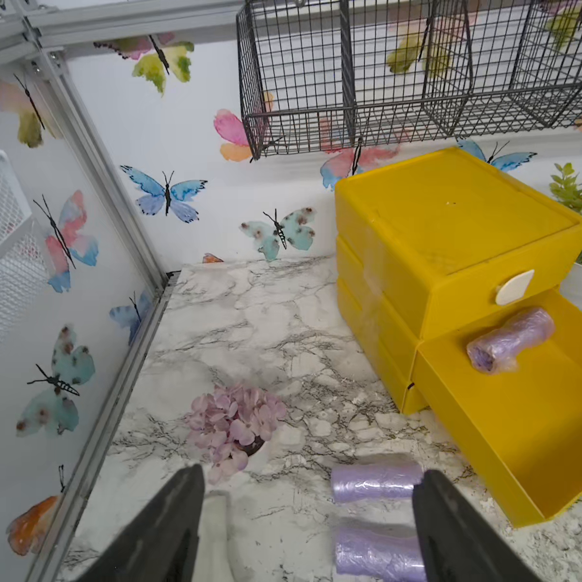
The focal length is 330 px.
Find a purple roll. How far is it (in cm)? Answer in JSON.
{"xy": [528, 328], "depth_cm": 36.8}
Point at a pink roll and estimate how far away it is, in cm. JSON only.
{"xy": [382, 479], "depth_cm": 35.7}
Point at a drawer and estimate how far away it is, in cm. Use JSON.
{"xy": [444, 227], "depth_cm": 32.2}
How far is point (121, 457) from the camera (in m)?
0.429
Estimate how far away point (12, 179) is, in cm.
21.8
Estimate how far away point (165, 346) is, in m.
0.547
